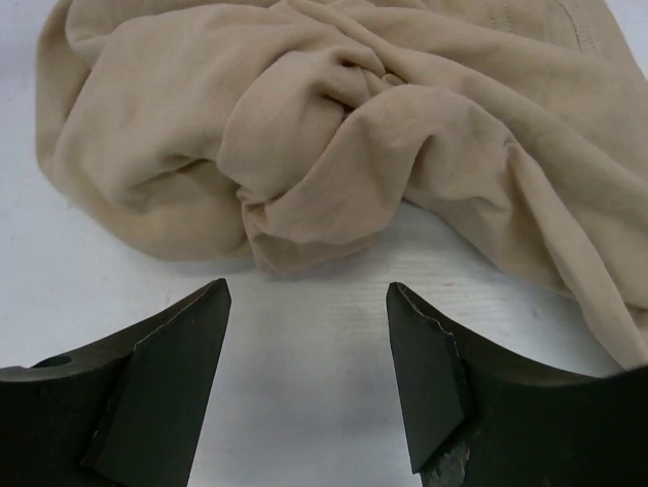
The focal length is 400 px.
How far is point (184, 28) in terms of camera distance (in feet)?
0.476

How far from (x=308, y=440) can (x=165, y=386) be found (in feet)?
0.361

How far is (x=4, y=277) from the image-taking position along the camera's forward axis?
0.232 metres

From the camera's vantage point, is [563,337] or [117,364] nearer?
[117,364]

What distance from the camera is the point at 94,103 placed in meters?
0.153

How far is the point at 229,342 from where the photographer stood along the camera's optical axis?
200mm

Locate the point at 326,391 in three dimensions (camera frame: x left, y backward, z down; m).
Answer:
(-0.001, -0.187, 0.069)

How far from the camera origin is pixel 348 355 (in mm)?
189

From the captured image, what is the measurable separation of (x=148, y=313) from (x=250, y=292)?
0.057 metres

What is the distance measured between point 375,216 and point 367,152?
0.026m

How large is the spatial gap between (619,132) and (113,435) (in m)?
0.201

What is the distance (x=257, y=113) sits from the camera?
12.0 centimetres

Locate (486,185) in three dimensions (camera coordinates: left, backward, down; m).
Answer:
(-0.055, -0.136, -0.020)

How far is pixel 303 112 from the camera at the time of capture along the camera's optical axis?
120 mm

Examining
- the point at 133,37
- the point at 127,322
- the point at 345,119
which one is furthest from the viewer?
the point at 127,322

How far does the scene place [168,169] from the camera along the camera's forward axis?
5.69 inches

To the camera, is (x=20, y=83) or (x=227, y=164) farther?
(x=20, y=83)

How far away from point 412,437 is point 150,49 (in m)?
0.158

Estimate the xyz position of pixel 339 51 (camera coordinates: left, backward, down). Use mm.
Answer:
(-5, -129, -61)

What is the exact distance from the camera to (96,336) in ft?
0.700

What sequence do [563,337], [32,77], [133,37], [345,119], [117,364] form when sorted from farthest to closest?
[32,77] > [563,337] > [133,37] > [345,119] > [117,364]

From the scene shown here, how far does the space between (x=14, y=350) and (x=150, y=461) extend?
0.189 m

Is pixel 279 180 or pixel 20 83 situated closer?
pixel 279 180
